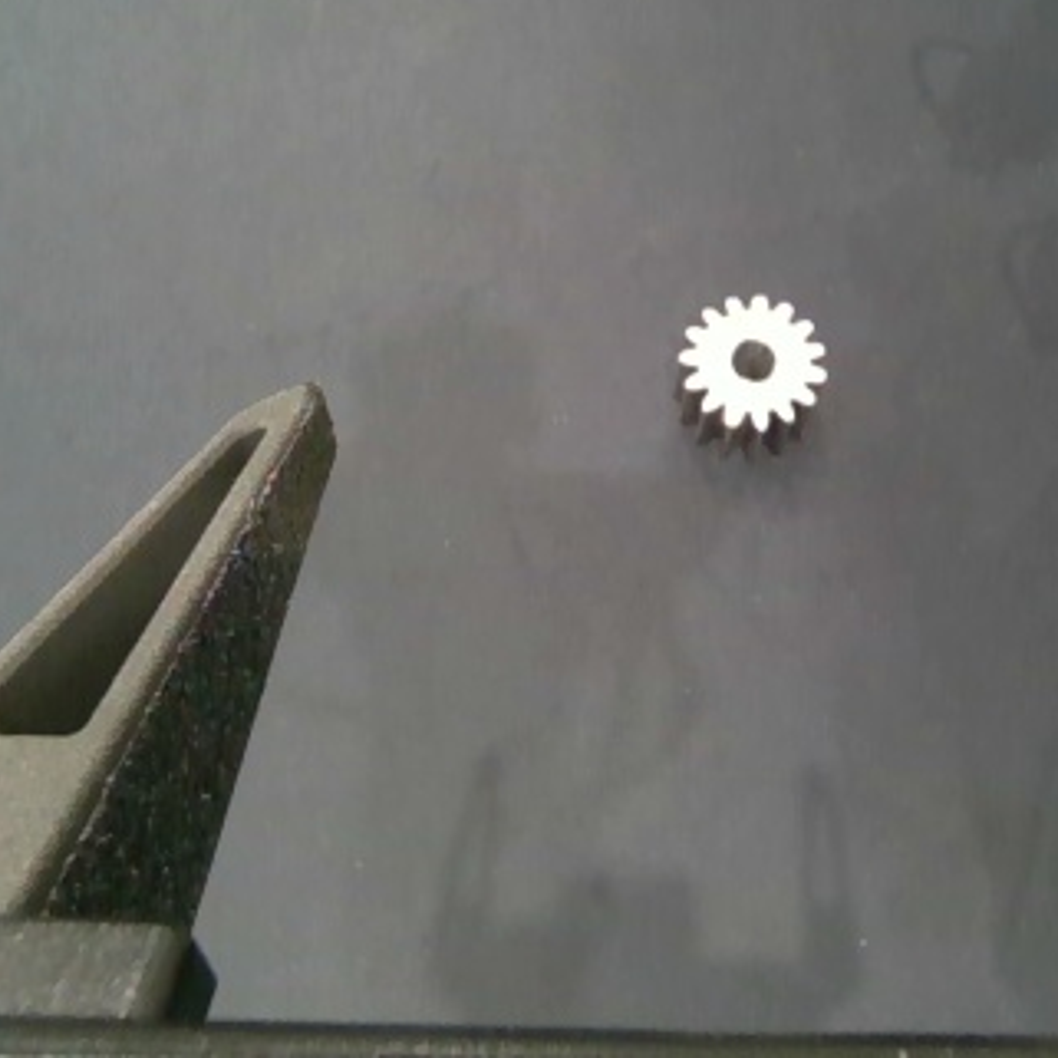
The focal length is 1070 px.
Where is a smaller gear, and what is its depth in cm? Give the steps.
Location: (746, 364)
Endpoints: (680, 375), (825, 375)
Span in pixels = 825 - 680 = 145 px
True span ≈ 5.0 cm
Depth = focal length * true span / span in pixels = 1070 * 5.0 / 145 = 36.9 cm
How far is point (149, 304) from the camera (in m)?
0.396
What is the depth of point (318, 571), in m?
0.368
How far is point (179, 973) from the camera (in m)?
0.063
